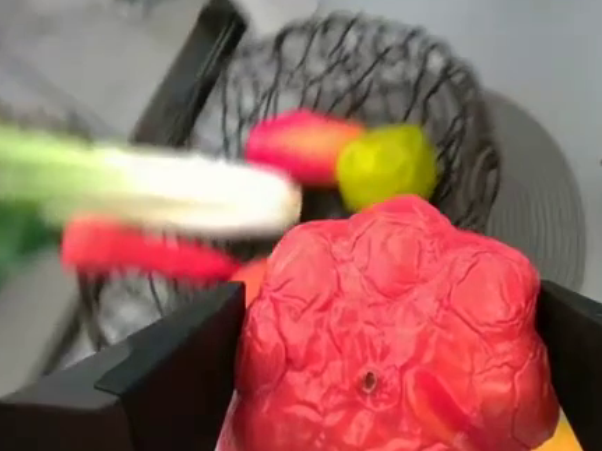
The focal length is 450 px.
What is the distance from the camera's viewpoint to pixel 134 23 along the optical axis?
10.717ft

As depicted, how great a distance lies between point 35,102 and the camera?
10.987 ft

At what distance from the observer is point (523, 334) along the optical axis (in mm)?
84

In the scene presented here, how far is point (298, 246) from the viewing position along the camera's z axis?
10.0cm

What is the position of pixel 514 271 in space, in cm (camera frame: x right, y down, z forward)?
(4.5, 1.0, 9.1)

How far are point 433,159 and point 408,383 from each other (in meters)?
0.268

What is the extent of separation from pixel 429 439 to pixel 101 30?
4.006 meters

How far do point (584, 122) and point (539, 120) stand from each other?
0.034m

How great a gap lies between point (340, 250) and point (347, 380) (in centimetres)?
2.7

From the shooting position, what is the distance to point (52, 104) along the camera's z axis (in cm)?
319.4

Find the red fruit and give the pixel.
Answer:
(393, 337)

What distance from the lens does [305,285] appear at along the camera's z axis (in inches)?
3.68

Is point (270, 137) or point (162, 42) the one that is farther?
point (162, 42)

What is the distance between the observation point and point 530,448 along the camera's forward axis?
3.20 inches

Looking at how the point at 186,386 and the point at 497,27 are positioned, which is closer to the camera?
the point at 186,386

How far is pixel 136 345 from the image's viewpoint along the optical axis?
0.076 m

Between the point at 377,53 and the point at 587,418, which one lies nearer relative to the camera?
the point at 587,418

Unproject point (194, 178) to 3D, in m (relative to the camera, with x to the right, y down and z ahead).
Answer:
(-0.084, -0.038, 0.378)
